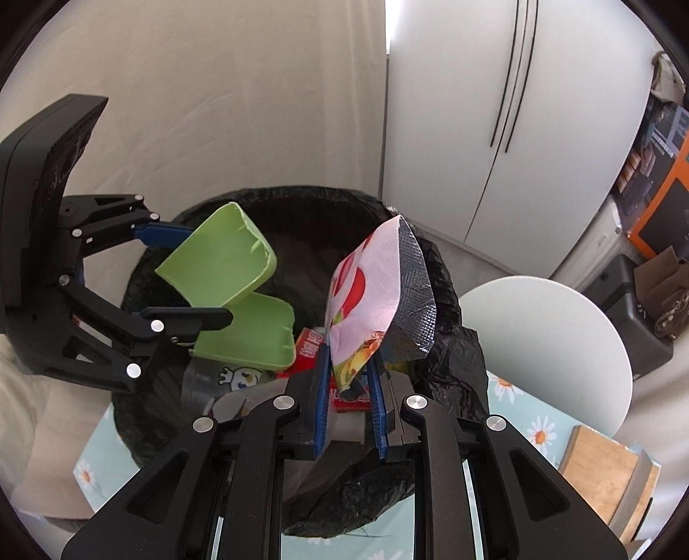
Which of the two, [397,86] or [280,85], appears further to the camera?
[397,86]

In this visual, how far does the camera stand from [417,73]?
742mm

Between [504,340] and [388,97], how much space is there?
1.05 m

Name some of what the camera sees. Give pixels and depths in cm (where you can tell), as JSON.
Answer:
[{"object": "pink printed snack wrapper", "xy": [370, 288], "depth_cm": 10.7}, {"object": "white round plate", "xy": [547, 340], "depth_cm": 28.6}, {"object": "bin", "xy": [444, 277], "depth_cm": 14.9}, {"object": "wooden board", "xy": [603, 469]}, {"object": "light blue daisy cloth", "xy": [534, 430], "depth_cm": 23.5}]

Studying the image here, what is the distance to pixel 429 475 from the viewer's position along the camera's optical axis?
0.05 metres

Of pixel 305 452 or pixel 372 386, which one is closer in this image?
pixel 305 452

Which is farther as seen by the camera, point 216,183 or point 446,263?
point 446,263

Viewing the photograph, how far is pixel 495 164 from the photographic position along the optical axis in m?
0.86

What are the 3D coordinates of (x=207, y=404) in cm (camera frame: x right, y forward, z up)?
(-10.2, 16.6, -8.9)

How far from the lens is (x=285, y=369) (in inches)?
7.95

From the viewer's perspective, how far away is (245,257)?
0.16 metres

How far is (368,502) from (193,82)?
1.993ft

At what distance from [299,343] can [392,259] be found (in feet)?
0.47

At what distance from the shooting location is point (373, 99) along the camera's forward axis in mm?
850

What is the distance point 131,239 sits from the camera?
13.8cm

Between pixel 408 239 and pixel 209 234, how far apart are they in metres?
0.14

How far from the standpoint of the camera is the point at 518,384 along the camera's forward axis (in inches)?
12.61

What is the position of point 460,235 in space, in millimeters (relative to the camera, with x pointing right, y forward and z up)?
(598, 1248, 261)
